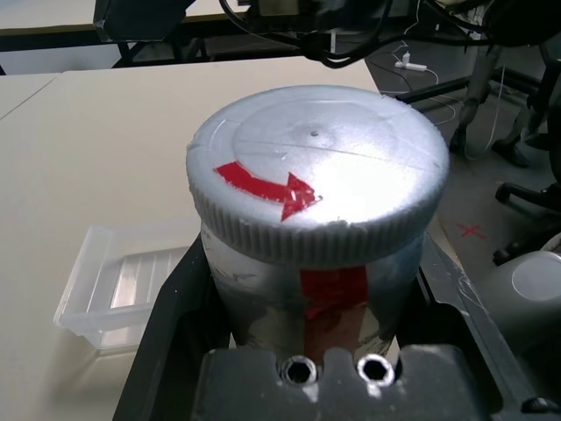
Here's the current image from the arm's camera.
Next: the spot at (x=297, y=111) or the spot at (x=121, y=175), which is closer to the camera? -> Of the spot at (x=297, y=111) and the spot at (x=121, y=175), nearest the camera position is the spot at (x=297, y=111).
Depth estimate for the spot at (x=115, y=351), please. Answer in centimetres. -> From the lens, the spot at (x=115, y=351) is about 22.6 centimeters away.
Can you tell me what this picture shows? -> A black gripper is around a silver, screw-capped container with red markings, with a pale table, a clear plastic box and a dark floor with cables and chair legs around it.
Give me the depth of the vertical red strip at (x=334, y=308). Answer in centimetres. -> From the viewpoint of this photo, the vertical red strip at (x=334, y=308) is 7.2 centimeters away.
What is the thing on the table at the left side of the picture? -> A clear plastic box
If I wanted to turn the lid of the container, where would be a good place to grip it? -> Around its ridged rim
What depth does the camera see the spot at (x=327, y=274) at (centimetres)? -> The camera sees the spot at (x=327, y=274) at a depth of 6.6 centimeters.
